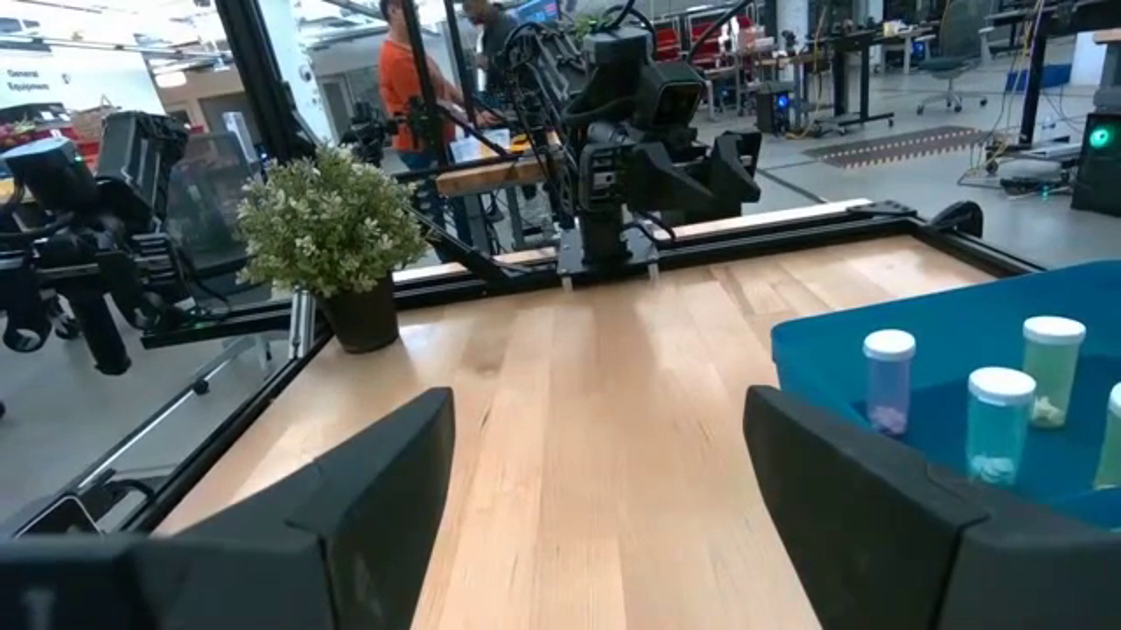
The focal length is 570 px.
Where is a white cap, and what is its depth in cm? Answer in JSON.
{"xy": [1002, 385], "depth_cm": 28.7}
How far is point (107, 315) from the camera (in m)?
0.618
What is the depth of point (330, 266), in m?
0.547
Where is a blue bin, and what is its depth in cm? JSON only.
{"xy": [964, 322], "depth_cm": 38.5}
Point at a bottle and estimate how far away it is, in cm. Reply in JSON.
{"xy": [1053, 333], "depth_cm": 32.2}
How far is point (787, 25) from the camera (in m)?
4.156
